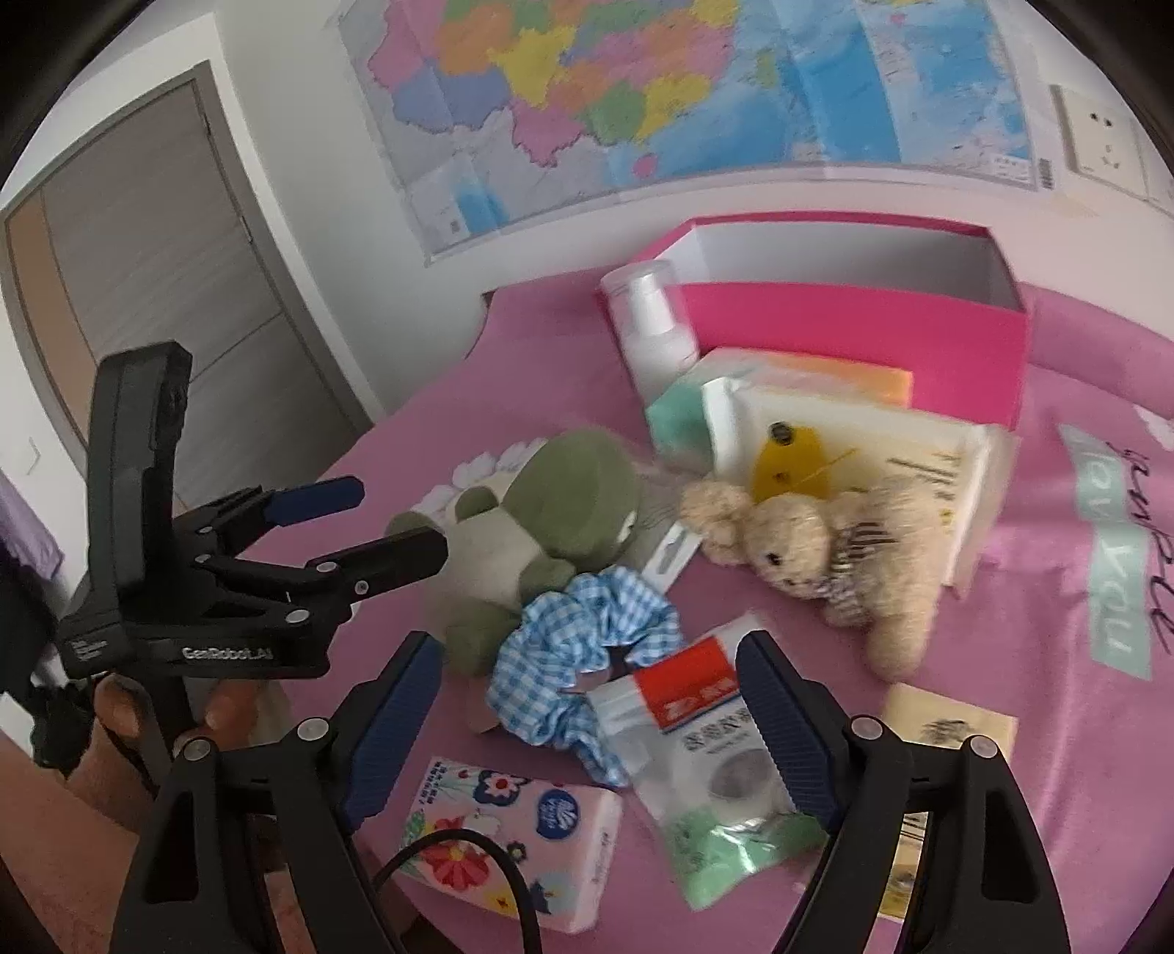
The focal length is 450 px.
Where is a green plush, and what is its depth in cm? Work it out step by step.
Location: (564, 518)
Endpoints: (440, 615), (623, 451)
Span in pixels = sqrt((623 - 440)**2 + (615 - 451)**2) = 246 px
Physical span ~ 10.9 cm
Depth = focal length * physical span / span in pixels = 450 * 10.9 / 246 = 19.9 cm
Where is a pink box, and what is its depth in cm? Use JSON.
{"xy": [560, 833], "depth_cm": 11.9}
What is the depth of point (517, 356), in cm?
49.9
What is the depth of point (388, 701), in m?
0.08
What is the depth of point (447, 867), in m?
0.12
